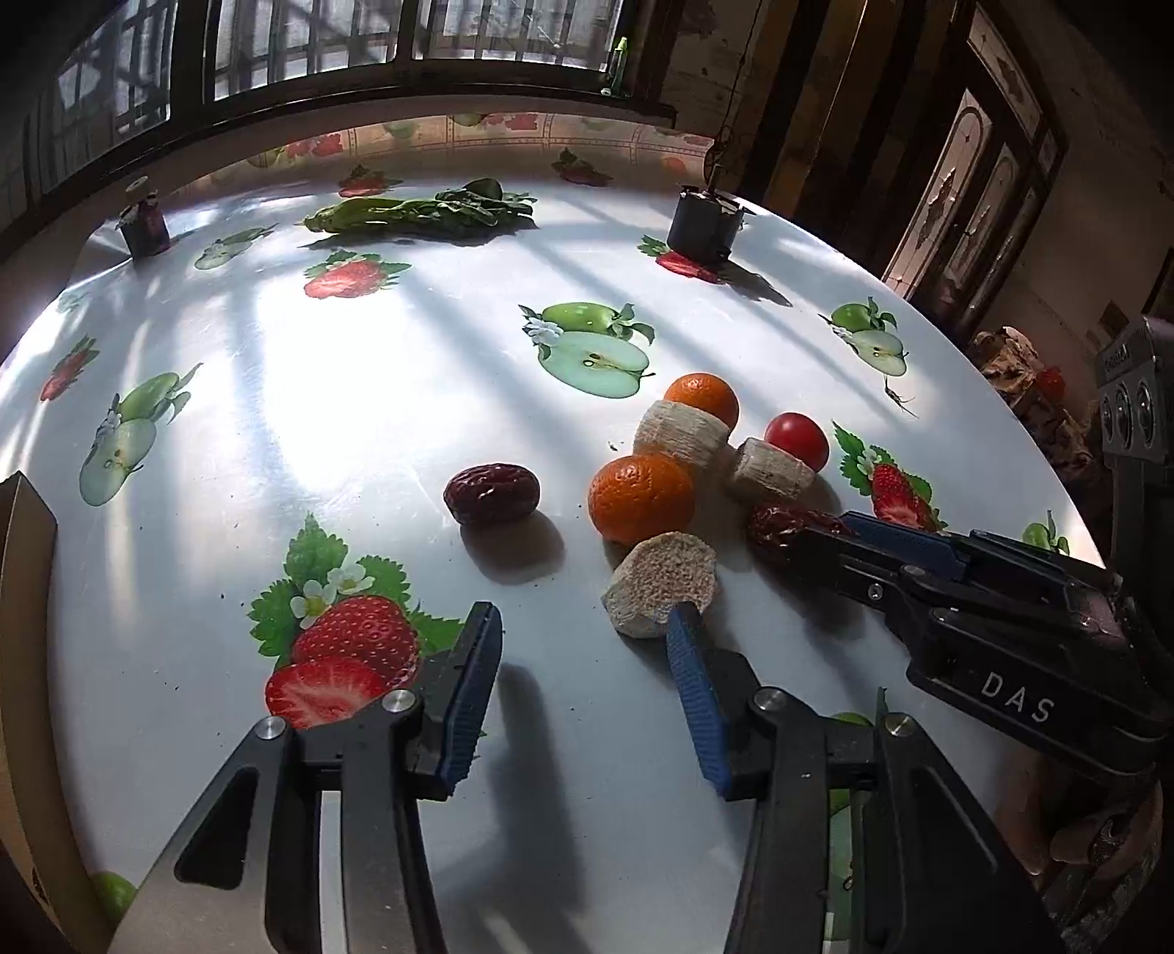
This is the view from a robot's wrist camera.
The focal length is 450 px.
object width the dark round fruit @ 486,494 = 20 millimeters
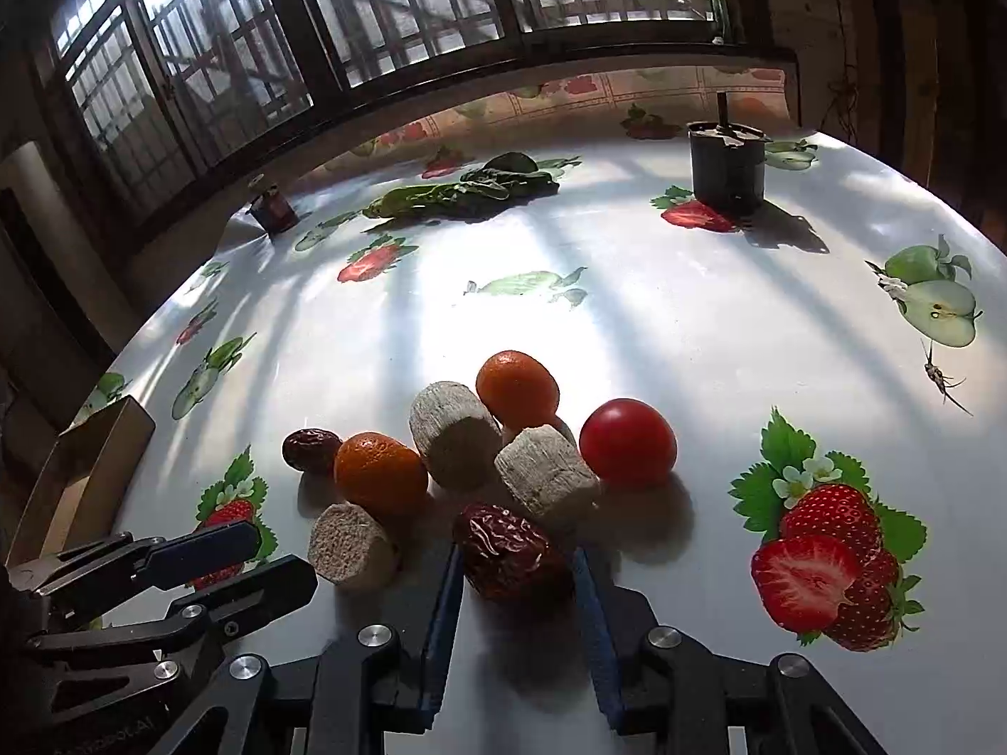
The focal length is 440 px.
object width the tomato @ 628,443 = 32 millimeters
